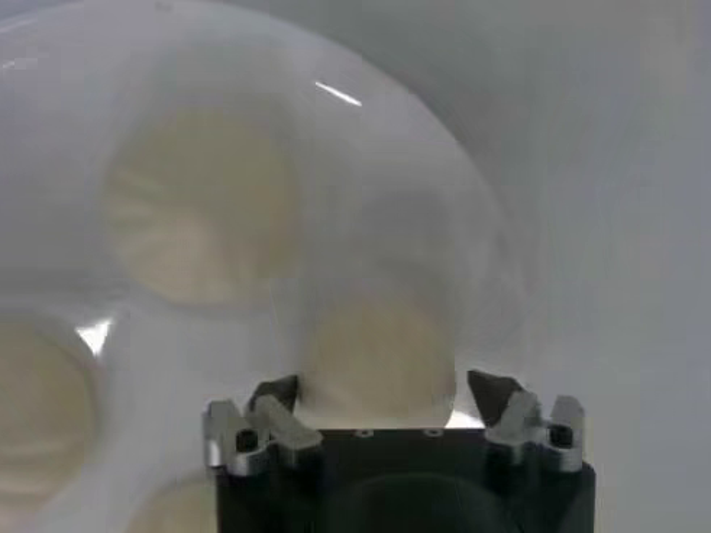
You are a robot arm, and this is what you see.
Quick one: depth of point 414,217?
9 in.
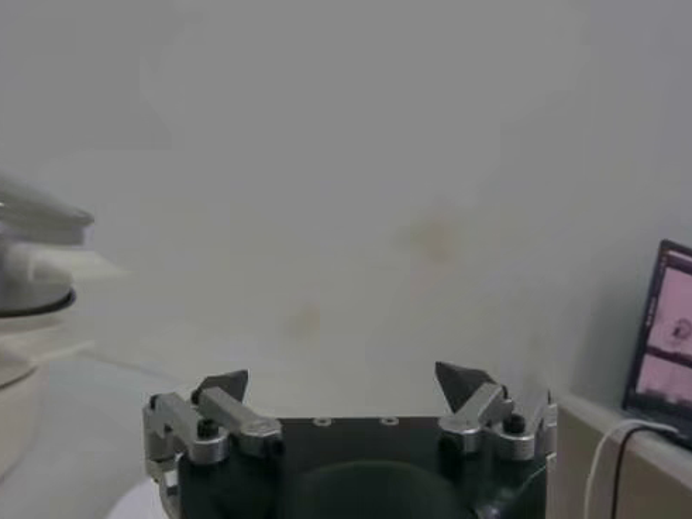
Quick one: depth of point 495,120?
29 in.
